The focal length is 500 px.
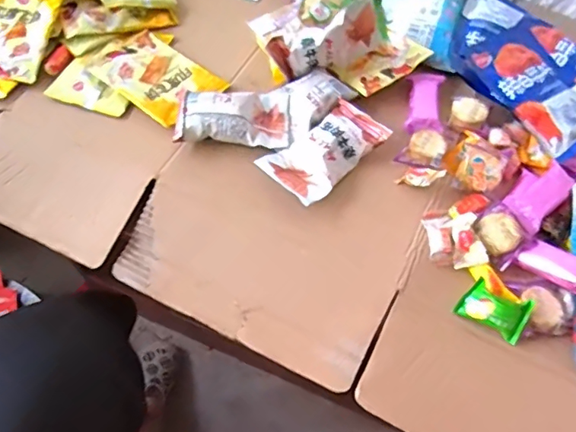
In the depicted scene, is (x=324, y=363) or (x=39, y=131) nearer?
(x=324, y=363)

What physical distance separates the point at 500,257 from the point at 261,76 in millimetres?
366

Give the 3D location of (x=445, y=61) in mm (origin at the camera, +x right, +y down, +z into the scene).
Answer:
(200, -195, 635)

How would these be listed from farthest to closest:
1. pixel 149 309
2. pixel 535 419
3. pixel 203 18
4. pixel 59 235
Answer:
pixel 149 309, pixel 203 18, pixel 59 235, pixel 535 419

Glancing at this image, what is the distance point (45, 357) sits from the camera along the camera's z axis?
0.441 m

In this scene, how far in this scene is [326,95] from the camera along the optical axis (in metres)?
0.578

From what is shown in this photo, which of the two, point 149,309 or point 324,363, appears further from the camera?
point 149,309

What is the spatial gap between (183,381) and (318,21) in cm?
65.3

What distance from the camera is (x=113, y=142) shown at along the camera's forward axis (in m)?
0.572

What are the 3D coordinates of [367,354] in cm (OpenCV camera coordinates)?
(7.6, 13.2, 47.5)

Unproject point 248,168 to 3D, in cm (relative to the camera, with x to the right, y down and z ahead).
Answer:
(-4.4, -5.3, 55.0)

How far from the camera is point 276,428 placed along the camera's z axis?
877 mm

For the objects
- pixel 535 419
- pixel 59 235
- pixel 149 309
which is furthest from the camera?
pixel 149 309

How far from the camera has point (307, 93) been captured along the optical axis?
578 mm

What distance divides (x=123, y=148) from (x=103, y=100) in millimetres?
79

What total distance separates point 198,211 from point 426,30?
0.374m

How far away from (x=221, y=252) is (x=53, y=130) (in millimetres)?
261

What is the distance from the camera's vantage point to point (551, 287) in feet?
1.676

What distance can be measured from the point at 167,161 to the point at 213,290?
0.515 ft

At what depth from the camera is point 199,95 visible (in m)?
0.559

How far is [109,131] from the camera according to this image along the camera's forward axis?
578mm

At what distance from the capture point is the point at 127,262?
0.523m
